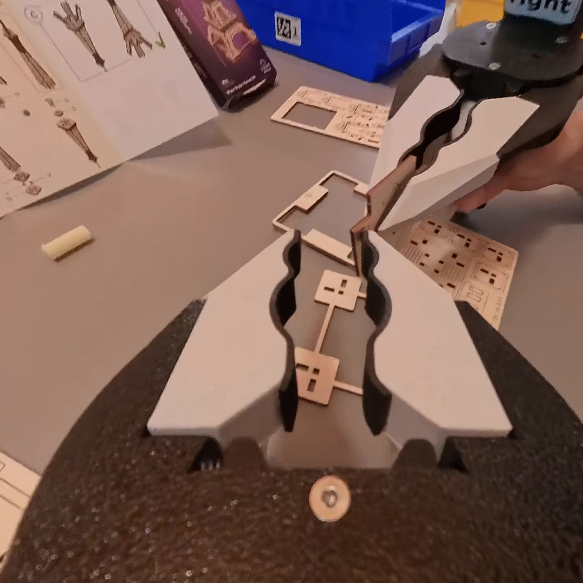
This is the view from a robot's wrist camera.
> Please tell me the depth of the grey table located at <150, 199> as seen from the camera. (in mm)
Approximately 262 millimeters.
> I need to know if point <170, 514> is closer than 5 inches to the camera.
yes
